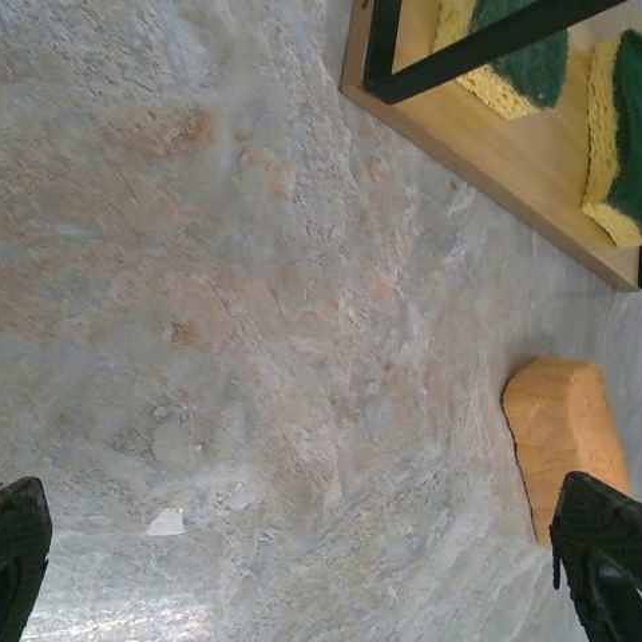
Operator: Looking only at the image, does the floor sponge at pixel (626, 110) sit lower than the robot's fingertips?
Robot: No.
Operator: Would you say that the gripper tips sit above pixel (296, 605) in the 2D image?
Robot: Yes.
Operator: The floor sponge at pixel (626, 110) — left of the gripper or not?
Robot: no
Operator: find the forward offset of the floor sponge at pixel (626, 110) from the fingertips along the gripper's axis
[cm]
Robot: It's 24.8 centimetres.
